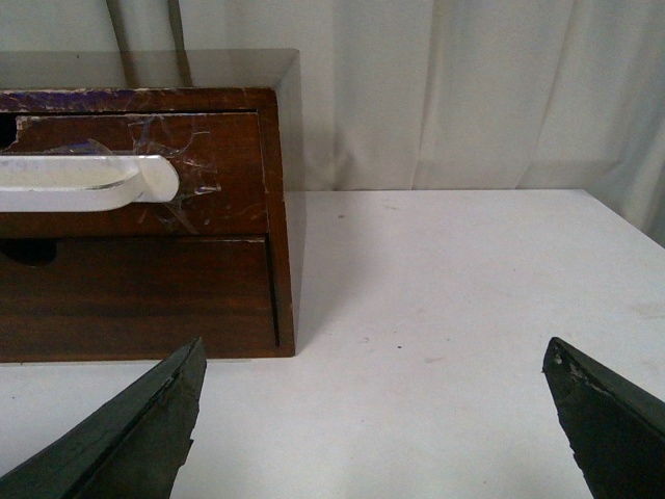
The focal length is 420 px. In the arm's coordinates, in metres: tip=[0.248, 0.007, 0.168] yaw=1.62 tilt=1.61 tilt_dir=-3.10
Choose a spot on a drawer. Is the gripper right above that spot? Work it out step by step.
Drawer: pixel (223, 213)
Spot straight below the gripper: below the picture
Offset right in the picture ≈ -0.081 m
Offset up in the picture ≈ 0.174 m
Picture right, in the arm's axes = (cos(yaw), sin(yaw)) = (cos(1.62), sin(1.62)) = (-0.049, 0.999)
Picture up, in the arm's axes = (-sin(yaw), cos(yaw)) = (-0.999, -0.049)
Move = offset right × picture right + offset up × picture up = -0.081 × (-0.049, 0.999) + 0.174 × (-0.999, -0.049) = (-0.170, -0.089) m
Target = tip + move = (0.248, 0.007) + (-0.170, -0.089) = (0.078, -0.082) m
Length of the move = √((-0.170)² + (-0.089)²) = 0.192 m
Lined up (within 0.02 m)? 0.192 ≥ 0.02, so no
